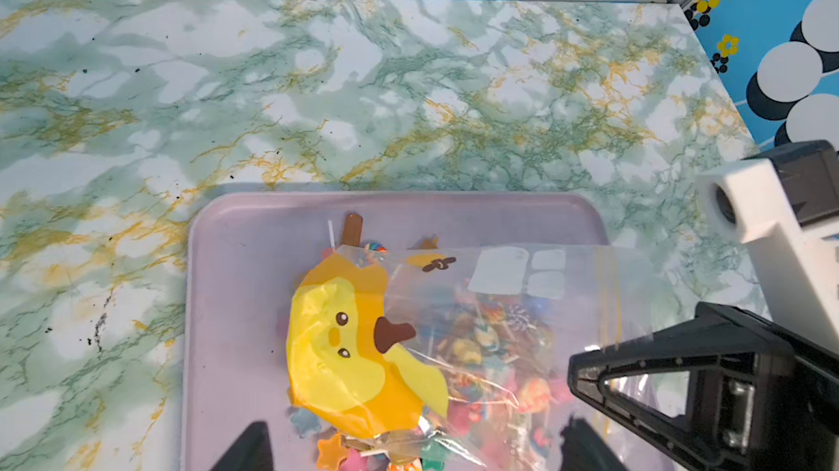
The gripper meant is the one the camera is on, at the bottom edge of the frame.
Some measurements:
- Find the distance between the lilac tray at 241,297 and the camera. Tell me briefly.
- Depth: 334 millimeters.
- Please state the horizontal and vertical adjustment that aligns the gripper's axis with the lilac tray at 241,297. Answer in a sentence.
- Move the gripper 121 millimeters left and 130 millimeters down.
